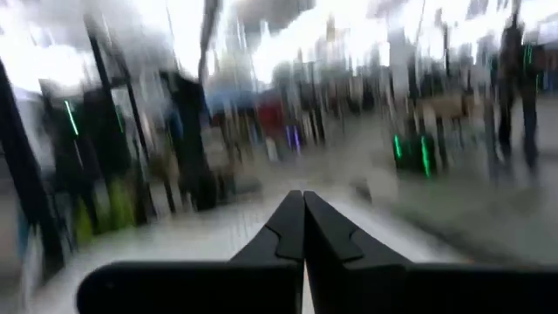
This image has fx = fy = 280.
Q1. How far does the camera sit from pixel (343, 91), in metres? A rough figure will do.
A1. Approximately 4.6 m.

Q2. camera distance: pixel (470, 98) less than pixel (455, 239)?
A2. Nope

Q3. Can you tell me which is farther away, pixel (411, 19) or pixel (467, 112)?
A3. Looks like pixel (411, 19).

